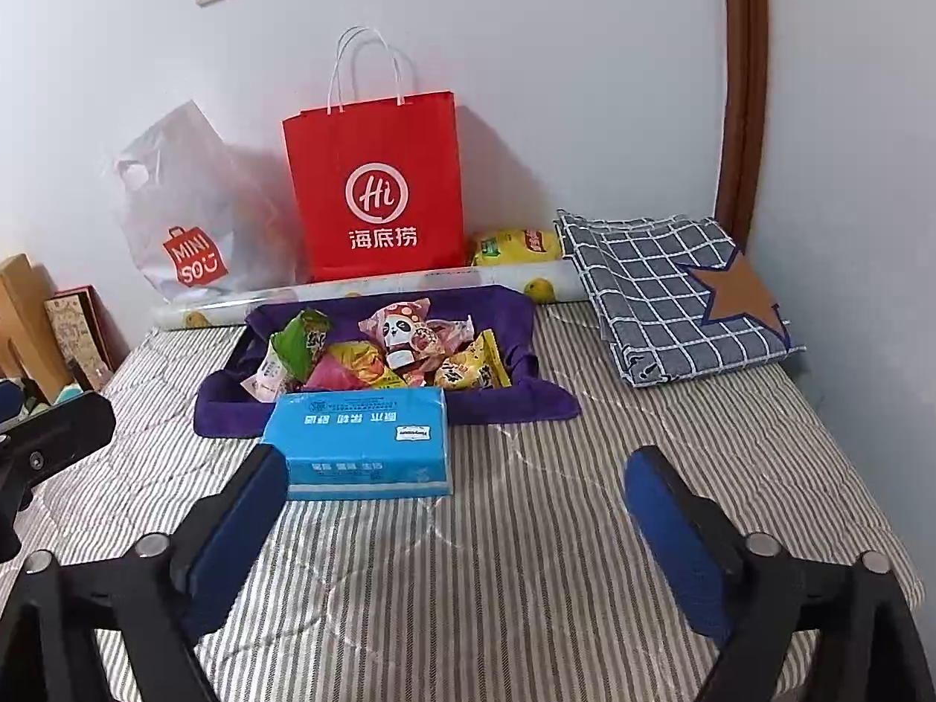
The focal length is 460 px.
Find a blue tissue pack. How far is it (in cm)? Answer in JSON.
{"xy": [363, 441], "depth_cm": 34.3}
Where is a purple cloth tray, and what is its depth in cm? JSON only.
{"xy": [524, 329], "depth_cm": 53.1}
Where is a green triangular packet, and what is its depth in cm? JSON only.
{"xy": [300, 346], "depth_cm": 42.1}
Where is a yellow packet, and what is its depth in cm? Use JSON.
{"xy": [516, 246], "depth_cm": 67.2}
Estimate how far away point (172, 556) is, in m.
0.065
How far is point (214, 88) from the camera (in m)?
0.569
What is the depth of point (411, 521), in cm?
34.1
